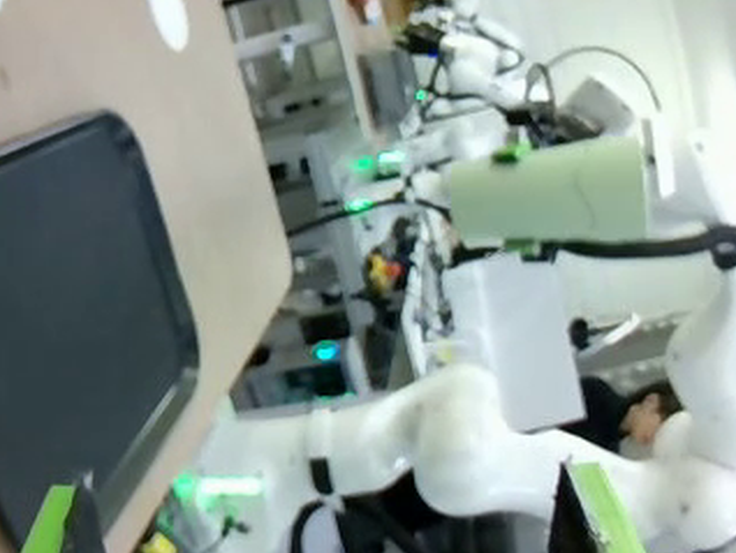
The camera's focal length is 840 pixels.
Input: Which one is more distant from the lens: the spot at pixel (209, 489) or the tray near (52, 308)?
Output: the spot at pixel (209, 489)
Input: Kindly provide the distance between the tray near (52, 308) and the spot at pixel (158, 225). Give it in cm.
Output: 19.4cm
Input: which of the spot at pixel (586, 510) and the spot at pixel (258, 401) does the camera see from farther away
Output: the spot at pixel (258, 401)
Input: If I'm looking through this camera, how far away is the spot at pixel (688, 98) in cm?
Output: 478.1cm
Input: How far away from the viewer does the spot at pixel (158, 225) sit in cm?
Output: 72.9cm
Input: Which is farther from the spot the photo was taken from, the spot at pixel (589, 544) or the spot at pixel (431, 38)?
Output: the spot at pixel (431, 38)
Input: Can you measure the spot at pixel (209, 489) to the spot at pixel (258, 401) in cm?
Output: 230.0cm
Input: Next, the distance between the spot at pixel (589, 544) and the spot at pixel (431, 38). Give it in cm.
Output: 244.9cm
